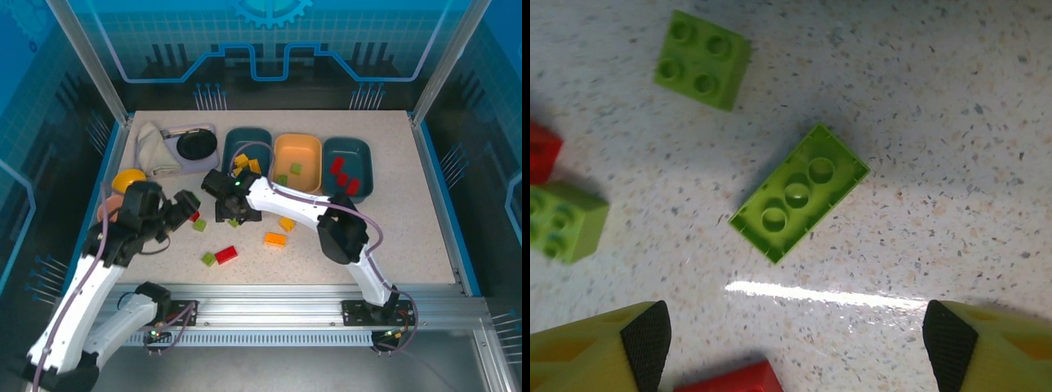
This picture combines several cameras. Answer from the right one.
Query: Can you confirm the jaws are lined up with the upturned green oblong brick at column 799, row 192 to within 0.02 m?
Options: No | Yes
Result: Yes
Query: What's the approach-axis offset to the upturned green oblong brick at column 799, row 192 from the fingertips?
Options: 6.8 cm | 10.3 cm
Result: 6.8 cm
